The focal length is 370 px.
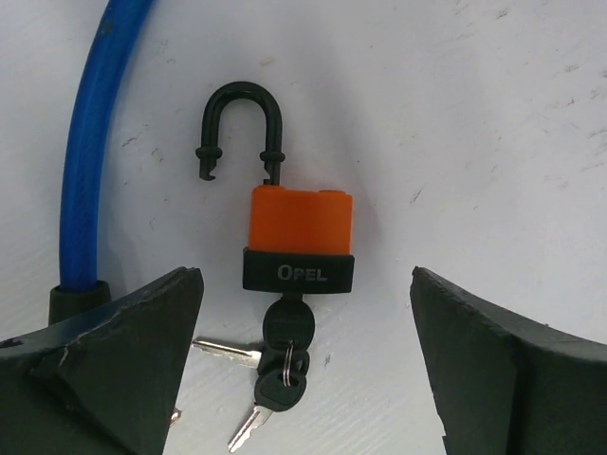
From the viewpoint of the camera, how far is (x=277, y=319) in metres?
0.157

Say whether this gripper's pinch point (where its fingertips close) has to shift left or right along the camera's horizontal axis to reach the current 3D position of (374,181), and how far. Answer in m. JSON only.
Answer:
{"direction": "right", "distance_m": 0.033}

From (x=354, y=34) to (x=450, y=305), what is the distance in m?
0.122

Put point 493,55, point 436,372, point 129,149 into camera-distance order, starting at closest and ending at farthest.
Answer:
point 436,372 → point 129,149 → point 493,55

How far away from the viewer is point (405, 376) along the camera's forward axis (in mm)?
195

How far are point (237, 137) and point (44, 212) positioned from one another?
0.081m

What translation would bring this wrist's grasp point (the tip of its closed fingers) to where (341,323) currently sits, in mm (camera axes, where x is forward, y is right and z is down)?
(32, 18, 27)

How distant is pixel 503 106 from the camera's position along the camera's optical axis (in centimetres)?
18.3

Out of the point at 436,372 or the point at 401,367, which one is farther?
the point at 401,367

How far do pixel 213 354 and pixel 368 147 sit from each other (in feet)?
0.387

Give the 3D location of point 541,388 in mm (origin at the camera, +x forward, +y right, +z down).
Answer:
(65, 42, 28)

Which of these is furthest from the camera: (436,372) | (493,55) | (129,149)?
(493,55)

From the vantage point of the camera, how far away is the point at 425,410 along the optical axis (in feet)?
0.660

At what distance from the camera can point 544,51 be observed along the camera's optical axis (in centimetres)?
18.4

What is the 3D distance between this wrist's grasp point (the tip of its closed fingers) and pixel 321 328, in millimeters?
42

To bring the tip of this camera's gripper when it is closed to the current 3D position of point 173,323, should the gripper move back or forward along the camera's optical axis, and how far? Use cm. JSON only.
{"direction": "back", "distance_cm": 2.9}

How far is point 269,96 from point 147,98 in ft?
0.158

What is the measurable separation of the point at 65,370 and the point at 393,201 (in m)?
0.145

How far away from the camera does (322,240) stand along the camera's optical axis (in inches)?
5.87

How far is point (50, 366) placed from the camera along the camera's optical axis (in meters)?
0.064

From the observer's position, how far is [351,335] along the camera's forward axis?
18.3cm

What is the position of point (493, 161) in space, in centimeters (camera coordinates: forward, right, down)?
(18.7, 9.6, -3.5)

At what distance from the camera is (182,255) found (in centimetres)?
15.9

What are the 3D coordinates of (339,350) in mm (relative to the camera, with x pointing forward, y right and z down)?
(183, 17, 59)

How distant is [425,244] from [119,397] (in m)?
0.146

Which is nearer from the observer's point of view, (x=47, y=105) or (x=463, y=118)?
(x=47, y=105)

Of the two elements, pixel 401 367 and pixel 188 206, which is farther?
pixel 401 367
